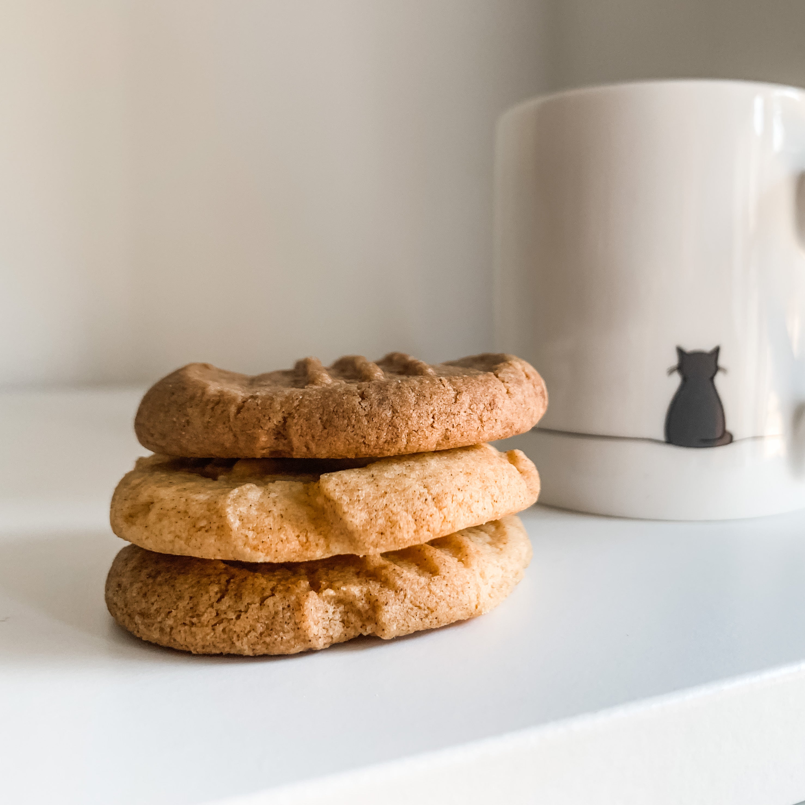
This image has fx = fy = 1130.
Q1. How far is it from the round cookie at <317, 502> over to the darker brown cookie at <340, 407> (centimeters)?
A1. 1.5 cm.

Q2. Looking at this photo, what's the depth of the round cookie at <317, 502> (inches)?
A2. 6.8 in.

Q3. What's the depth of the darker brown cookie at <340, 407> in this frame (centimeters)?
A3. 17.6 cm.

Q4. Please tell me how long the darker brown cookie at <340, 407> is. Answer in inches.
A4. 2.6 in.

